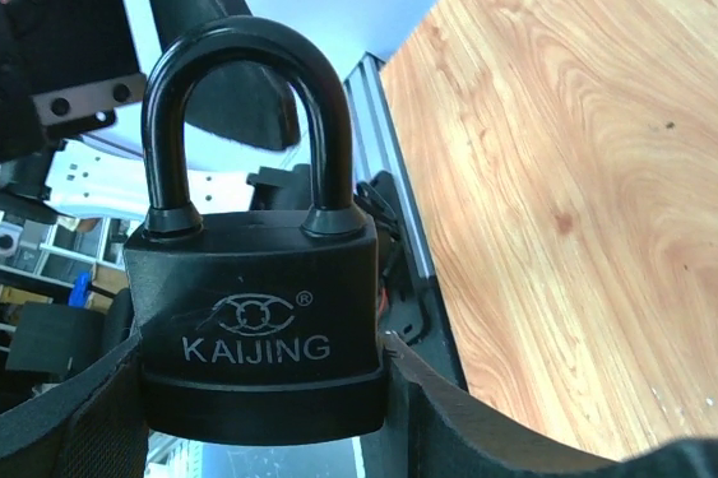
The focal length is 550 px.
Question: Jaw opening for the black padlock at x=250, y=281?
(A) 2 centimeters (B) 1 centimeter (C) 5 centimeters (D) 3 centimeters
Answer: C

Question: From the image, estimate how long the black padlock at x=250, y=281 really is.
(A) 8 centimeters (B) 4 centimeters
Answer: A

